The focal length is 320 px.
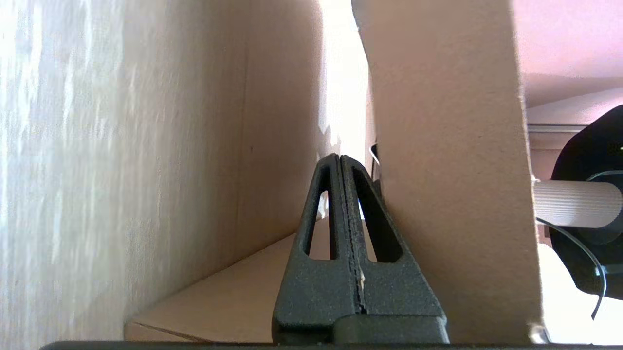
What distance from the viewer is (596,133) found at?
2.910ft
